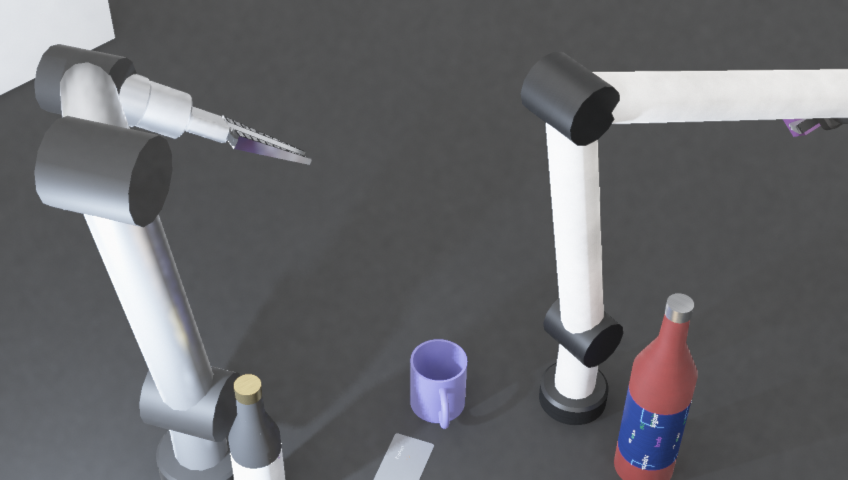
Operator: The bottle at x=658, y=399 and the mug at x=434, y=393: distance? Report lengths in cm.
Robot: 30 cm.
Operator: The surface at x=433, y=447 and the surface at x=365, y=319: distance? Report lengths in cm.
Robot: 24 cm.
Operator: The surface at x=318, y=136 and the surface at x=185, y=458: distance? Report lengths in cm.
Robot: 72 cm.
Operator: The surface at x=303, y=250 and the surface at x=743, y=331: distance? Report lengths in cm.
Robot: 66 cm.
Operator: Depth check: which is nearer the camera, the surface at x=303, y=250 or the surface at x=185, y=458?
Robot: The surface at x=185, y=458.
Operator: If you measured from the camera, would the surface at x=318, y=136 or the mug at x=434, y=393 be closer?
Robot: The mug at x=434, y=393.
